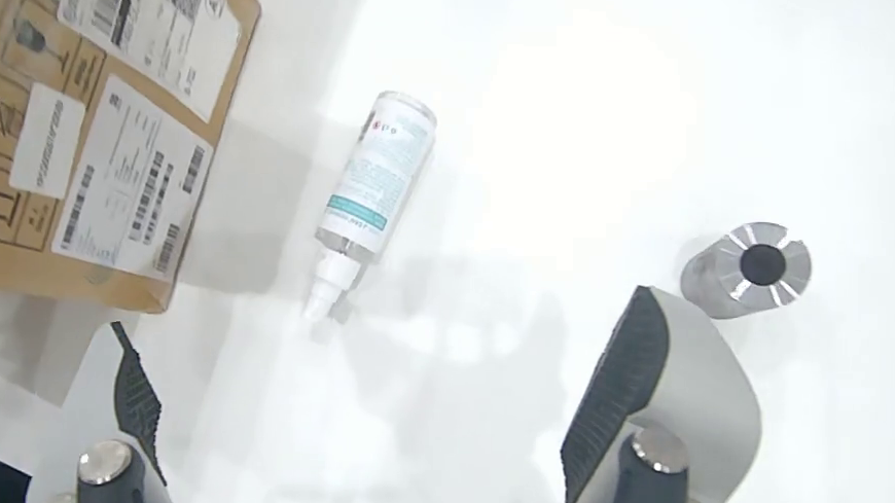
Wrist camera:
- How much jaw opening does the white spray bottle require? [centimetres] Answer in JSON.
- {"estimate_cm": 4.1}
- How far back from the lens is the small metal cylinder? [centimetres] Answer in JSON.
- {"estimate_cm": 21.0}
- The white spray bottle is how far from the camera? [centimetres] Answer in JSON.
- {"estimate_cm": 27.8}
- How far apart are the white spray bottle at (371, 181) and the small metal cylinder at (746, 270) in real space, point to point? [centimetres] Answer in JSON.
- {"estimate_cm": 18.5}
- What's the span of the white spray bottle along its longest direction? [centimetres] Answer in JSON.
- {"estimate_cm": 14.3}
